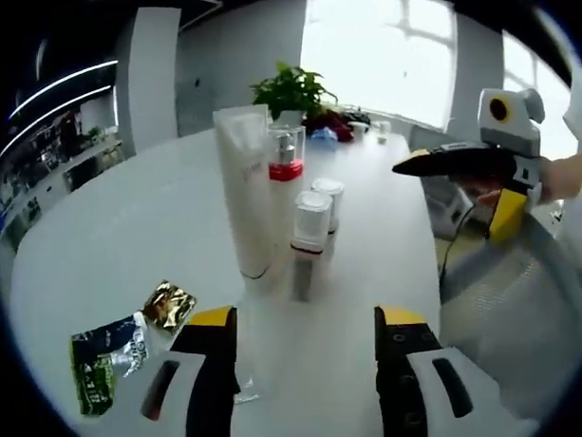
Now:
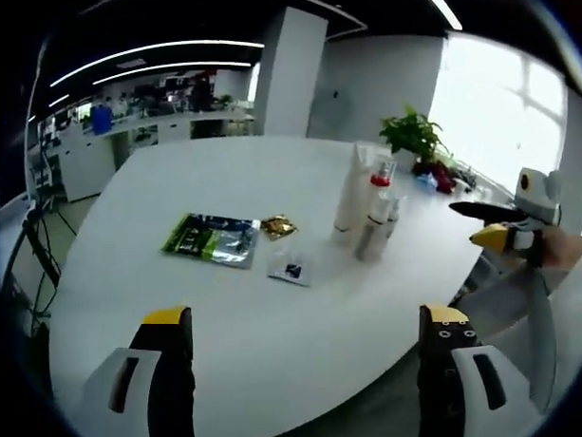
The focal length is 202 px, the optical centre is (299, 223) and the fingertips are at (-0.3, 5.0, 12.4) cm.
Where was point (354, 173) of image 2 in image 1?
[235, 177]
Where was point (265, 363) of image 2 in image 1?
out of view
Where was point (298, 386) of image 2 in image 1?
out of view
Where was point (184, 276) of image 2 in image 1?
out of view
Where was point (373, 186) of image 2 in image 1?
[278, 186]
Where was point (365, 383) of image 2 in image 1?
out of view
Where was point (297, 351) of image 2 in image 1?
out of view
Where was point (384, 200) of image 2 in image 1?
[315, 211]
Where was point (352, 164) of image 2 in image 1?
[224, 162]
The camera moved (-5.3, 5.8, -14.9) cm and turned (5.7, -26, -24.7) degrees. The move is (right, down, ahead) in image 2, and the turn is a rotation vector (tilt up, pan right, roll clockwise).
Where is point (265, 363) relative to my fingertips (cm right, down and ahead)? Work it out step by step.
In image 1: out of view, so can't triangulate
Depth: about 17.4 cm
Right of the camera: about -3.6 cm
Down from the camera: about 14.8 cm
Offset = (right, down, depth) - fingertips = (-3.6, 14.8, 17.4) - (-0.3, 5.0, 12.4) = (-3.3, 9.8, 5.0) cm
Between the fingers? no
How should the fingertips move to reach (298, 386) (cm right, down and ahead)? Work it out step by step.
In image 1: out of view, so can't triangulate
Depth: about 15.7 cm
Right of the camera: about -0.1 cm
Down from the camera: about 16.7 cm
Offset = (right, down, depth) - fingertips = (-0.1, 16.7, 15.7) - (-0.3, 5.0, 12.4) = (0.2, 11.7, 3.3) cm
Between the fingers? no
